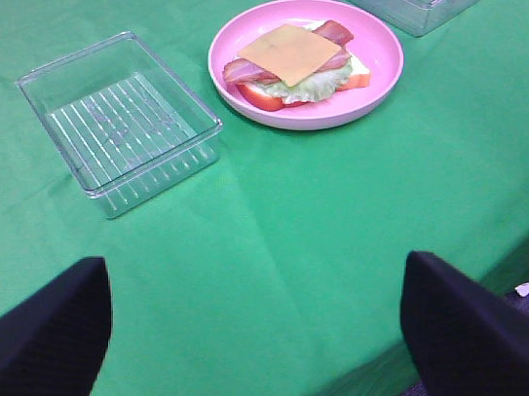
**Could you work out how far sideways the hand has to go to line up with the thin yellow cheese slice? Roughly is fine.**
0.05 m right

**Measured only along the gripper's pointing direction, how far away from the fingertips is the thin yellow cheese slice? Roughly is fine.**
0.42 m

